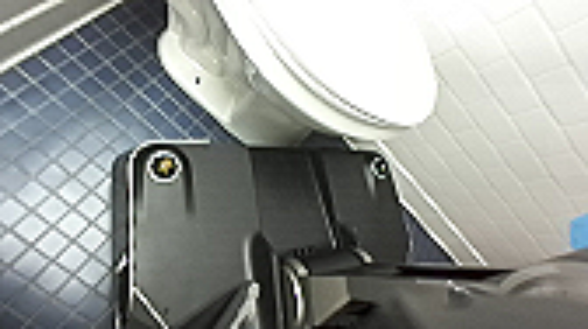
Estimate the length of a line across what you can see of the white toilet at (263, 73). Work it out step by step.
Actual size ≈ 68.1 cm
Opposite edges: (169, 73), (432, 73)
Size in pixels = 432 - 169 = 263 px
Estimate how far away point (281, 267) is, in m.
0.55
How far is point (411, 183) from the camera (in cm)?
118.4
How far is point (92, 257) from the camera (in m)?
0.71
